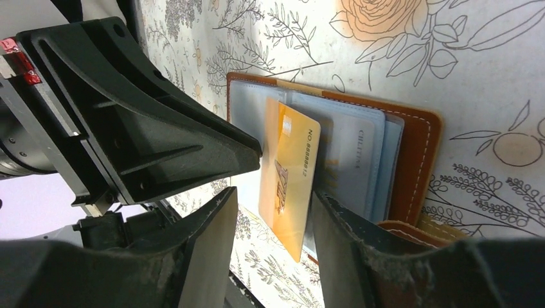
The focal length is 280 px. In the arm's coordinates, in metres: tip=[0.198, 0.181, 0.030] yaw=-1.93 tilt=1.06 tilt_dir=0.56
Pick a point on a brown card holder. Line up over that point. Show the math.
Brown card holder: pixel (423, 131)
Going straight down, the gripper lands at: (292, 185)
Offset right in the picture: about 0.061 m
Offset up in the picture: about 0.040 m
Picture right, in the arm's axes = (cos(yaw), sin(yaw)) = (cos(-1.93), sin(-1.93)) = (-0.352, -0.936)
Picture up, in the arm's axes = (-sin(yaw), cos(yaw)) = (0.936, -0.352)
Move = offset right * picture right + offset up * picture up = 0.061 * (-0.352, -0.936) + 0.040 * (0.936, -0.352) = (0.016, -0.071) m
Goal = tip + move = (0.198, 0.181) + (0.016, -0.071) = (0.214, 0.110) m
Length of the move = sqrt(0.016^2 + (-0.071)^2) = 0.073 m
Already lined up (within 0.02 m)? 0.073 >= 0.02, so no
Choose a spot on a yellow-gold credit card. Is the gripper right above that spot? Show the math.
Yellow-gold credit card: pixel (292, 129)
Going straight down, the gripper lands at: (292, 185)
Offset right in the picture: about -0.002 m
Offset up in the picture: about 0.031 m
Picture right, in the arm's axes = (cos(yaw), sin(yaw)) = (cos(-1.93), sin(-1.93)) = (-0.352, -0.936)
Picture up, in the arm's axes = (-sin(yaw), cos(yaw)) = (0.936, -0.352)
Move = offset right * picture right + offset up * picture up = -0.002 * (-0.352, -0.936) + 0.031 * (0.936, -0.352) = (0.030, -0.009) m
Goal = tip + move = (0.198, 0.181) + (0.030, -0.009) = (0.228, 0.172) m
Length of the move = sqrt(0.030^2 + (-0.009)^2) = 0.031 m
Lined up (within 0.02 m)? 0.031 >= 0.02, so no
